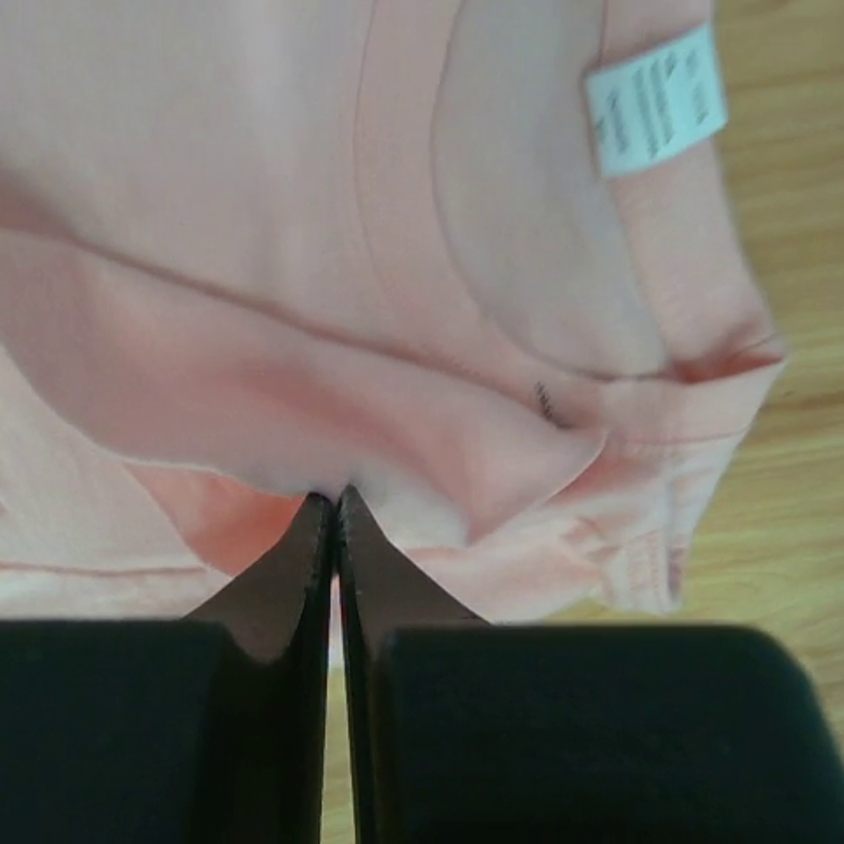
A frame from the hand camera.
To set a sponge in the opposite half of the image from the part of the pink cloth seen at [146, 273], should the robot put it in the left or right half?
=> Right.
If you kept only the pixel columns with index below width / 2, would the part of the pink cloth seen at [146, 273] still be visible?
=> Yes.
